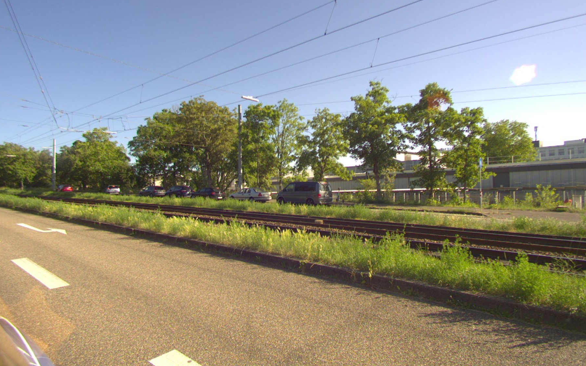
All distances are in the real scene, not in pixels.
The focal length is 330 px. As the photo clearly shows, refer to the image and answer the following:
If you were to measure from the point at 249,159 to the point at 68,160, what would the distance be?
52222 mm

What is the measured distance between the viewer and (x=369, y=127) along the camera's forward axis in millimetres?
24109

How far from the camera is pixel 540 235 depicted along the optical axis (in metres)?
9.75

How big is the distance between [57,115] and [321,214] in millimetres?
23277

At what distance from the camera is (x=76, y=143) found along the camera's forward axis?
74895mm

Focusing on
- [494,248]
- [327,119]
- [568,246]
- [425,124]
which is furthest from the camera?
[327,119]

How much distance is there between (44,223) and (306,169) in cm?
2527

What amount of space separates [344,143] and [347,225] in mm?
18602

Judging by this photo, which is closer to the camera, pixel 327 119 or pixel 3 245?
pixel 3 245

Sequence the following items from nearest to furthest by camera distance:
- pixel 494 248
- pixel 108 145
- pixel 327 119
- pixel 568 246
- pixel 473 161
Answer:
pixel 494 248, pixel 568 246, pixel 473 161, pixel 327 119, pixel 108 145

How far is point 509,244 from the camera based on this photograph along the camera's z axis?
8.31 m

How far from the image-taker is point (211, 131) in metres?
40.6

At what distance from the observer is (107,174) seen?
65.5m

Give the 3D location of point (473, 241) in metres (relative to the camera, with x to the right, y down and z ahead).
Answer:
(4.79, 1.51, 8.80)

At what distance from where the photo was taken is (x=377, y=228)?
39.4 feet

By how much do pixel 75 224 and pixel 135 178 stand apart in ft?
187

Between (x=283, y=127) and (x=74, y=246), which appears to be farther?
(x=283, y=127)

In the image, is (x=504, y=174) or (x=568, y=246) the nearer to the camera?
(x=568, y=246)

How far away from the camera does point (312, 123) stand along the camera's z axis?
35.8 meters

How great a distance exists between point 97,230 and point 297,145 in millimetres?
33797

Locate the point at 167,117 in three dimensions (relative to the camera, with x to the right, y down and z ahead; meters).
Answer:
(-19.19, -9.83, 49.27)

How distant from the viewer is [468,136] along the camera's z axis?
26.3 m

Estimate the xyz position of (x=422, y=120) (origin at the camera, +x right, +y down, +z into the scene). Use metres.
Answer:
(10.50, -4.97, 26.70)
